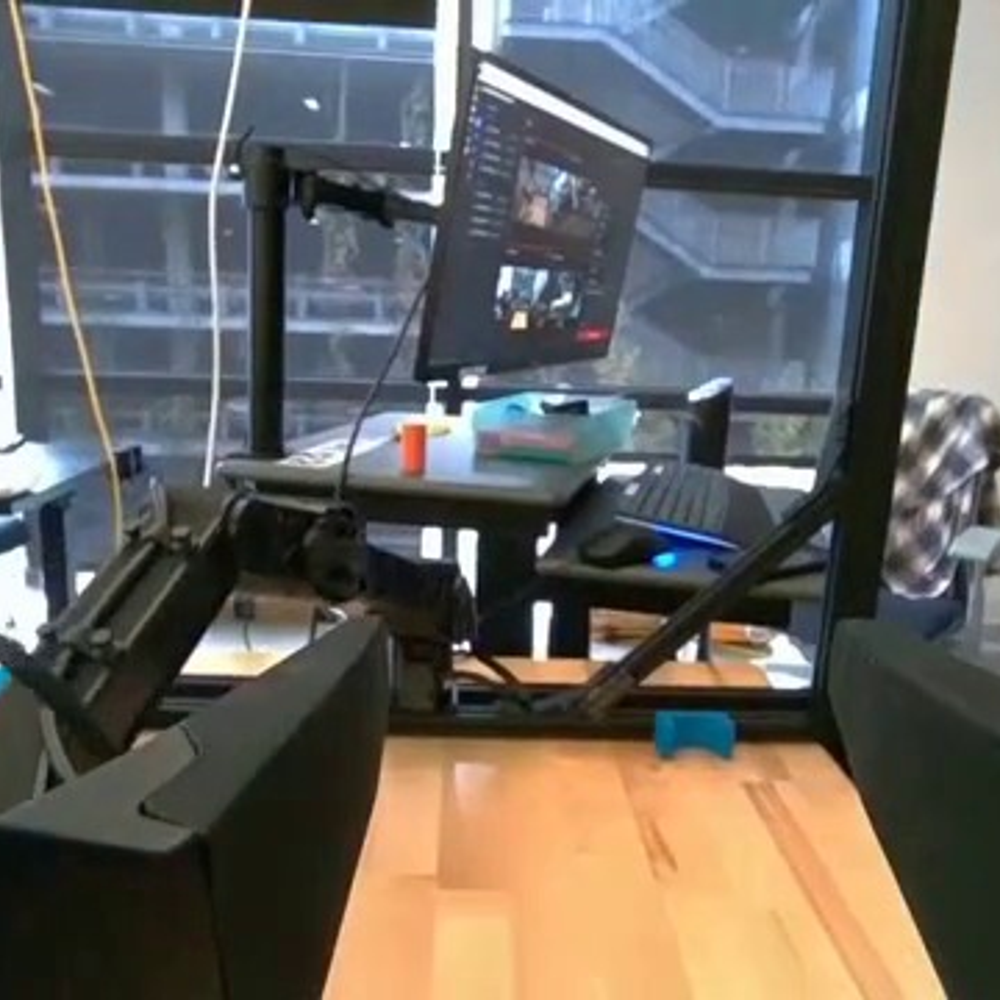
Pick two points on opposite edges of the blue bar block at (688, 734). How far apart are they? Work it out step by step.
Real size ≈ 6.5 cm
Edge pixels: (656, 734), (734, 734)
Size in the image = 734 − 656 = 78 px
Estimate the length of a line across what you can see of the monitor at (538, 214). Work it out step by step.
Real size ≈ 35.7 cm
Edge pixels: (512, 367), (560, 96)
Size in the image = √((560 − 512)² + (367 − 96)²) = 275 px
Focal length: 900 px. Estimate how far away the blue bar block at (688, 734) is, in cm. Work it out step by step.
Distance = focal length × real size / size in the image = 900 × 6.5 / 78 = 75.0 cm
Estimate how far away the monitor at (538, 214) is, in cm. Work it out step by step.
Distance = focal length × real size / size in the image = 900 × 35.7 / 275 = 116.8 cm
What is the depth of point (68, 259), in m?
3.254
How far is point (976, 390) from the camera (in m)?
3.309
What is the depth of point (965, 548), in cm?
239.9
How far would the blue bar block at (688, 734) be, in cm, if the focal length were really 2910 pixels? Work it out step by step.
Distance = focal length × real size / size in the image = 2910 × 6.5 / 78 = 242.5 cm
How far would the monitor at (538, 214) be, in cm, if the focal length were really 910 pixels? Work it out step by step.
Distance = focal length × real size / size in the image = 910 × 35.7 / 275 = 118.1 cm
